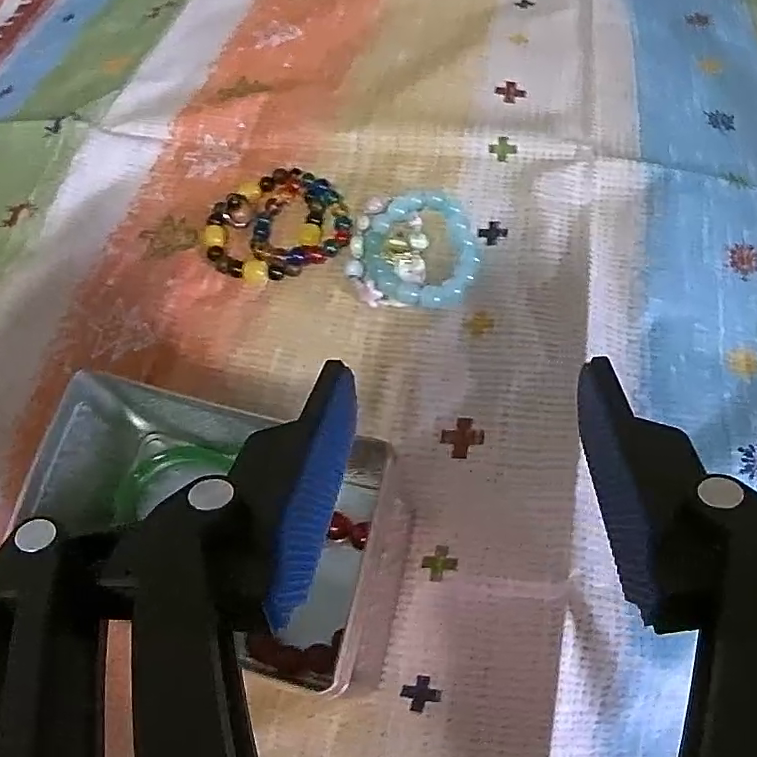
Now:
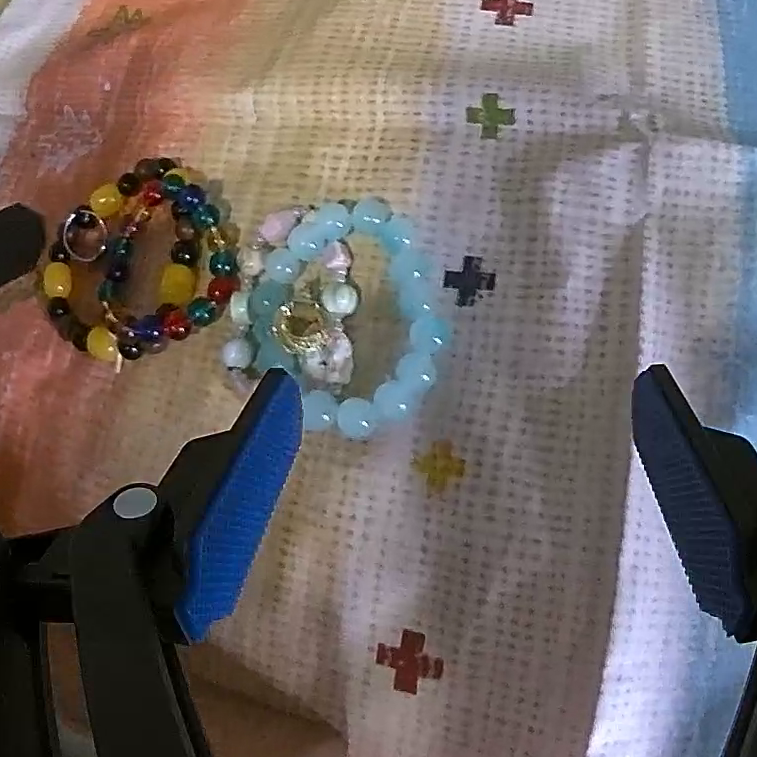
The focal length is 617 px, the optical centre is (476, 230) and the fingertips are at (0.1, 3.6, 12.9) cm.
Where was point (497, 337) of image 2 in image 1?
[509, 259]
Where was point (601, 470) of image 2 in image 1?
[572, 322]
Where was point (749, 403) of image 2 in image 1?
[656, 292]
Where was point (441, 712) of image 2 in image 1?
[483, 465]
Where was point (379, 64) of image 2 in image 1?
[436, 121]
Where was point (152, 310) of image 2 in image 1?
[296, 246]
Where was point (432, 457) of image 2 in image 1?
[474, 320]
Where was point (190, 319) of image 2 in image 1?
[323, 251]
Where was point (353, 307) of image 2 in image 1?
[426, 244]
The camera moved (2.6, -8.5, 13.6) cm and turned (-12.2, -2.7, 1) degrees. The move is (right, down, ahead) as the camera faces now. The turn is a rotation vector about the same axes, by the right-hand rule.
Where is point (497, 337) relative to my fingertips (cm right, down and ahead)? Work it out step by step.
Match in image 1: (509, 259)
Lens distortion: small
Corrected for the turn = (509, 259) rotated by (12.2, 2.7, -1) degrees = (538, 126)
Disparity in y = 126 - 337 = -211 px
Pixels from centre = 126 - 230 = -104 px
Depth = (focal length · move down - pixels from centre · move ahead) / disparity = (617 · (-8.5) - (-104) · 13.6) / (-211) = (-5244.5 - (-1414.4)) / (-211) = -3830.1 / (-211) = 18.2 cm
Right of the camera = (x - centre x) · depth / focal length = (497 - 476) · 18.2 / 617 = 0.6 cm
Down from the camera = (y - centre y) · depth / focal length = (337 - 230) · 18.2 / 617 = 3.2 cm
Offset = (right, down, depth) - fingertips = (0.6, 3.2, 18.2) - (0.1, 3.6, 12.9) = (0.5, -0.4, 5.3) cm
Between the fingers? no
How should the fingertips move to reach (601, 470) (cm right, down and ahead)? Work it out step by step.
Match in image 1: (572, 322)
Lens distortion: noticeable, but triangulation still works here
Corrected for the turn = (572, 322) rotated by (12.2, 2.7, -1) degrees = (602, 188)
Disparity in y = 188 - 470 = -282 px
Pixels from centre = 188 - 230 = -42 px
Depth = (focal length · move down - pixels from centre · move ahead) / disparity = (617 · (-8.5) - (-42) · 13.6) / (-282) = (-5244.5 - (-571.2)) / (-282) = -4673.3 / (-282) = 16.6 cm
Right of the camera ≈ 3.6 cm
Down from the camera ≈ 6.9 cm
Offset = (right, down, depth) - fingertips = (3.6, 6.9, 16.6) - (0.1, 3.6, 12.9) = (3.5, 3.3, 3.7) cm
Between the fingers? no
